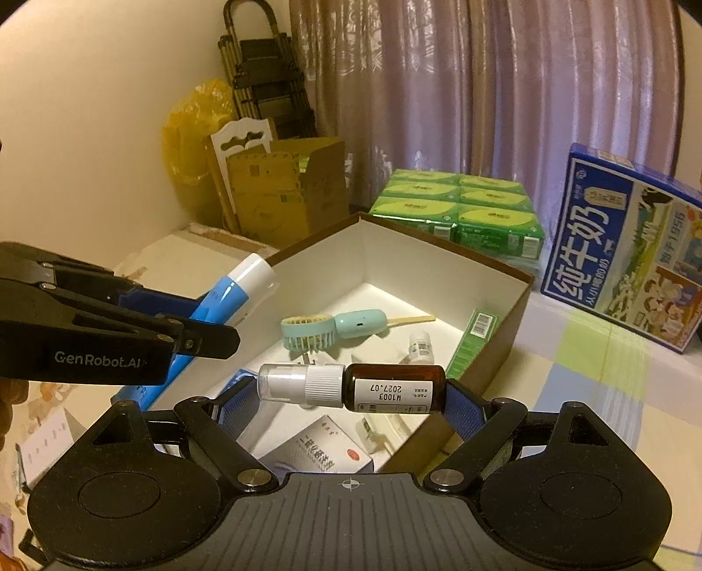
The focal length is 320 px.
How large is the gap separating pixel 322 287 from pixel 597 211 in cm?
38.6

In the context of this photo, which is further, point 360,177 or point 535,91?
point 360,177

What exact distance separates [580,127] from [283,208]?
1.193 metres

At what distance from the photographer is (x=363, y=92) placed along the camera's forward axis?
4.596 feet

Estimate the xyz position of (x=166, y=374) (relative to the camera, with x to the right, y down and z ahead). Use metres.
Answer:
(-0.068, 0.026, 0.106)

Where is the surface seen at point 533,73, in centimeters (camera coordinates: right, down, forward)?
(71.2, -89.7, 89.4)

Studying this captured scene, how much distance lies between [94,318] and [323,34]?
6.173ft

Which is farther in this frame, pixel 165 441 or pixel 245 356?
pixel 245 356

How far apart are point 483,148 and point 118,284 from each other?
1366 mm

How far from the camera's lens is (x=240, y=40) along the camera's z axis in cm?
121.7

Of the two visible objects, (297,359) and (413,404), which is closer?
(413,404)

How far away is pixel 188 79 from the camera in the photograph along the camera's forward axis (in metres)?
1.134

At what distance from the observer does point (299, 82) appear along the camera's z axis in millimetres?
1567

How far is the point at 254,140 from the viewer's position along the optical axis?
1.288 m

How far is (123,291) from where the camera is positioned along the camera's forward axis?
0.157 m

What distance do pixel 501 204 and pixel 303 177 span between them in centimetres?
70.9

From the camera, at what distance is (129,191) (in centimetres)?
116.4

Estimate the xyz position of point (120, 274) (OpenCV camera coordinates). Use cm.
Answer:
(-102.3, -13.0, 119.6)

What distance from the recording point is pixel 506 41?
0.853 metres

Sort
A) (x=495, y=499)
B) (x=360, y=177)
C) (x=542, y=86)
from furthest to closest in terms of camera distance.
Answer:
(x=360, y=177) → (x=542, y=86) → (x=495, y=499)

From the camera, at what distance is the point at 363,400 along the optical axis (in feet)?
0.423

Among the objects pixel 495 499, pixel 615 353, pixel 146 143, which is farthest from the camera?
pixel 146 143

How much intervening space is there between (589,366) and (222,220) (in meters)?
1.468
